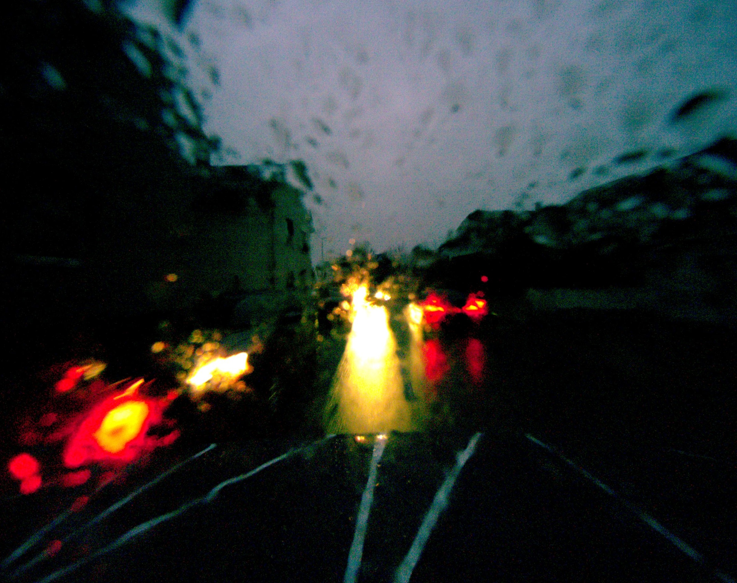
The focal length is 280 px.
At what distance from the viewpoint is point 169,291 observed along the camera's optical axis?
309 inches

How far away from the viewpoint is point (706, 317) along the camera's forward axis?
7.93 meters

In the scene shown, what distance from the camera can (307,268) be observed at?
64.8 ft

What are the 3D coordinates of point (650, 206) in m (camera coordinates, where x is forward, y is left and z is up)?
(15.21, -16.02, 4.80)

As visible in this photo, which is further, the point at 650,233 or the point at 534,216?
the point at 534,216

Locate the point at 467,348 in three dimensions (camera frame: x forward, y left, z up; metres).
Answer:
(7.71, -2.75, -1.58)

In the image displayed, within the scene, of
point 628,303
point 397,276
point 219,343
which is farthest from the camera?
point 397,276

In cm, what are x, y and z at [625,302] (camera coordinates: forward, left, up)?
(941, -898, -38)

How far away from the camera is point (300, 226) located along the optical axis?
1787 cm

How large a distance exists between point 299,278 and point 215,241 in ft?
16.1

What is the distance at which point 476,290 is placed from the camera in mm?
15783

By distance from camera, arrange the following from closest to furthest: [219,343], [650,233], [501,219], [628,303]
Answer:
[219,343], [628,303], [650,233], [501,219]

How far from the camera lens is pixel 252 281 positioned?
43.7ft

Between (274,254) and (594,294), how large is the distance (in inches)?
508

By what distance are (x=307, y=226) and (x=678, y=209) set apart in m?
21.6

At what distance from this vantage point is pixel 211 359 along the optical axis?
3.04 meters

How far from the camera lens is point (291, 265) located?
1573 cm

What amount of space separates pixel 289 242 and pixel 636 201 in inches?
805

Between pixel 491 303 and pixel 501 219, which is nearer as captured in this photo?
pixel 491 303

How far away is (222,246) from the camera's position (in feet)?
44.0

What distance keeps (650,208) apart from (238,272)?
22398 millimetres

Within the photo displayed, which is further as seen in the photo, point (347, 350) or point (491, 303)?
point (491, 303)

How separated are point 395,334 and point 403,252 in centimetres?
3726
